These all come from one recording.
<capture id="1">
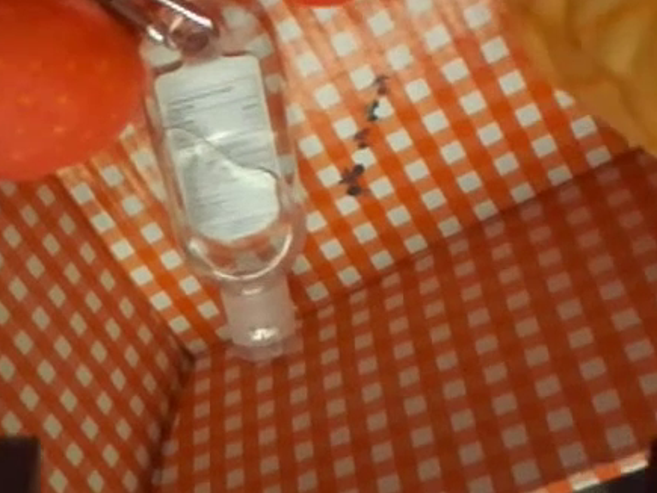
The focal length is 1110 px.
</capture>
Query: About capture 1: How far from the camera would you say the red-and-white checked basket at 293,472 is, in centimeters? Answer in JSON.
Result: {"estimate_cm": 29.8}
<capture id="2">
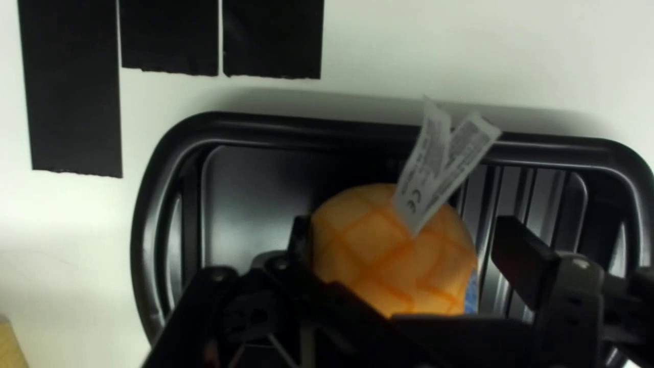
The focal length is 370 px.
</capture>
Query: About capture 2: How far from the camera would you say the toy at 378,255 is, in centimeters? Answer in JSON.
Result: {"estimate_cm": 14.6}
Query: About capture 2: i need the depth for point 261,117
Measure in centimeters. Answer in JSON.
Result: {"estimate_cm": 17.6}
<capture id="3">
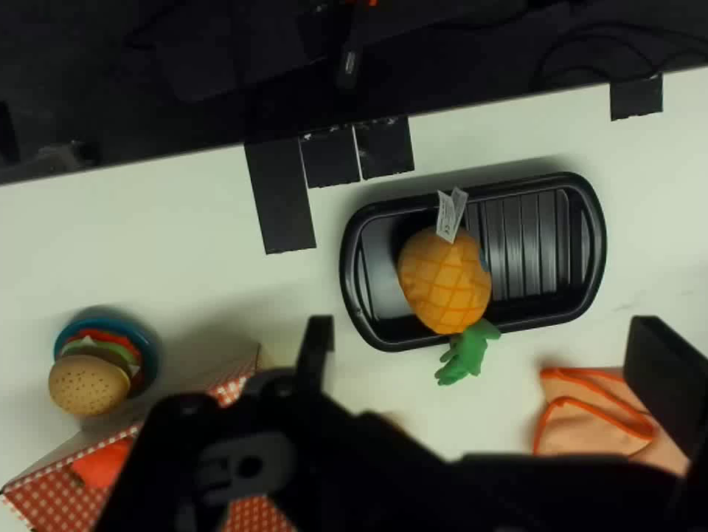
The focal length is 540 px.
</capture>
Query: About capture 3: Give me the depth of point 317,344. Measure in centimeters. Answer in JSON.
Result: {"estimate_cm": 13.8}
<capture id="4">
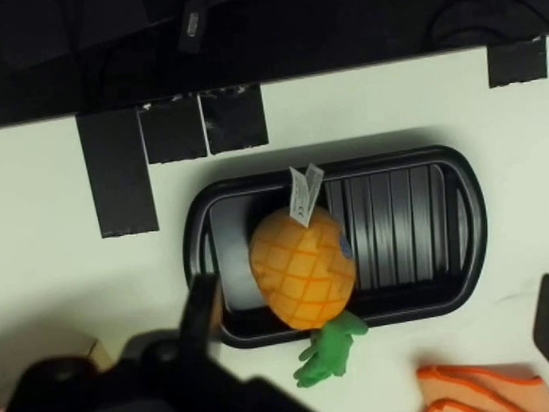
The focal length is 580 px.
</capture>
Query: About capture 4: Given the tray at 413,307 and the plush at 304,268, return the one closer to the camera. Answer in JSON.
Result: {"estimate": "plush"}
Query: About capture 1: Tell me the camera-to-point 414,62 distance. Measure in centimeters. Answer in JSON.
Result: {"estimate_cm": 31.1}
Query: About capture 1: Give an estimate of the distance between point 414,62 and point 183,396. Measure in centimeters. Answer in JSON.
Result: {"estimate_cm": 12.2}
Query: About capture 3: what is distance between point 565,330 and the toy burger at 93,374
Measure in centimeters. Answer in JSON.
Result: {"estimate_cm": 47.4}
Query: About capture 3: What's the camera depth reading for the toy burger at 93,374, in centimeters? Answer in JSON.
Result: {"estimate_cm": 50.2}
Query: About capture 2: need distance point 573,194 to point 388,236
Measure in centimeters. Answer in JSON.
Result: {"estimate_cm": 11.6}
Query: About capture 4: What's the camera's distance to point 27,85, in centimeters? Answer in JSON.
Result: {"estimate_cm": 125.0}
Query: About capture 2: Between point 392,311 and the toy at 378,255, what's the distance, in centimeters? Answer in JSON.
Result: {"estimate_cm": 2.1}
